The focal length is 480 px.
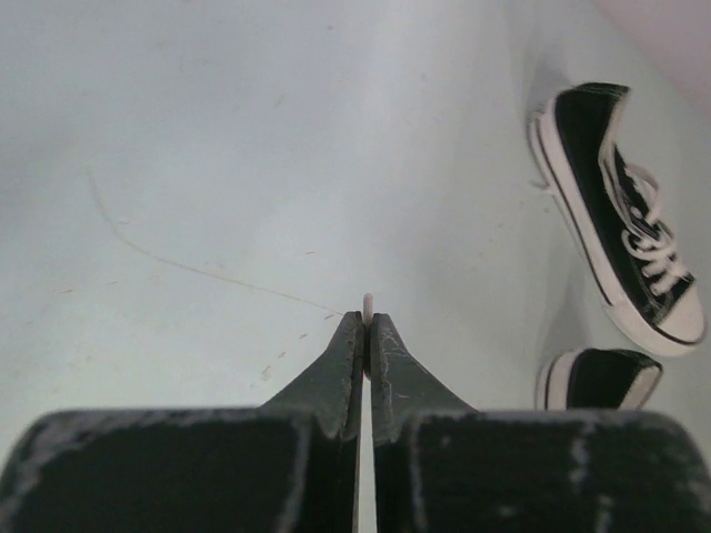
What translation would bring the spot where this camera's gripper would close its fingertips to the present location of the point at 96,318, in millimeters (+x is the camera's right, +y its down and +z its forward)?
(-119, 5, 66)

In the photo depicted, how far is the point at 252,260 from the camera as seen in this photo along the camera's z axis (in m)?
0.255

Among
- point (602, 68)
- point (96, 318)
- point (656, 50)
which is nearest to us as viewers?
point (96, 318)

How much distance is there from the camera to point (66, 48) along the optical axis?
22.7cm

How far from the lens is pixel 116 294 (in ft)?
0.725

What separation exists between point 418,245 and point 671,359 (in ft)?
1.010

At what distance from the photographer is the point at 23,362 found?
20.0 cm

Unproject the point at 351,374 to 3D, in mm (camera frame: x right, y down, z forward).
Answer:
(-1, 22, 95)

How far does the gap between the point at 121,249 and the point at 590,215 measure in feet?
1.077

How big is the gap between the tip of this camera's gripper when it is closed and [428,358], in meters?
0.162

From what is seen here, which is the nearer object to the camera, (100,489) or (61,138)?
(100,489)

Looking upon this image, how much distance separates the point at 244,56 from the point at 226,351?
0.537ft

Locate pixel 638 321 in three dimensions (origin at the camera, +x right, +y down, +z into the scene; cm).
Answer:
(23.5, 4.6, 38.3)

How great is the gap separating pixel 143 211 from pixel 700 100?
612 mm

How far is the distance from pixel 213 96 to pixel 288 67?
51 millimetres

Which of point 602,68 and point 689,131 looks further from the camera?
point 689,131

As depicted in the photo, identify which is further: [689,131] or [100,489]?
[689,131]

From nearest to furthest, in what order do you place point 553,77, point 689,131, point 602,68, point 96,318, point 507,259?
point 96,318, point 507,259, point 553,77, point 602,68, point 689,131

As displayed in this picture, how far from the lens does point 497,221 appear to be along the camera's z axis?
350 millimetres

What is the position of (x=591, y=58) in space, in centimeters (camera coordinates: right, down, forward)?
(22.8, -20.1, 44.9)

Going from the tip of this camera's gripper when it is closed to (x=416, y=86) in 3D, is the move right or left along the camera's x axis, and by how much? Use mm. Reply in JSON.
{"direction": "right", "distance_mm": 38}

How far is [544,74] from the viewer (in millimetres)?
408

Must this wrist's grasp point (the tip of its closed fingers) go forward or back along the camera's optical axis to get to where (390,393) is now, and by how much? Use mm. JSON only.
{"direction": "back", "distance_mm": 65}

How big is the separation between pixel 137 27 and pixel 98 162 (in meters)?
0.075

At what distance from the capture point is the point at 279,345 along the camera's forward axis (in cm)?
25.5

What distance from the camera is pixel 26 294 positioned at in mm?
204

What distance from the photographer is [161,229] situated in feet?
0.770
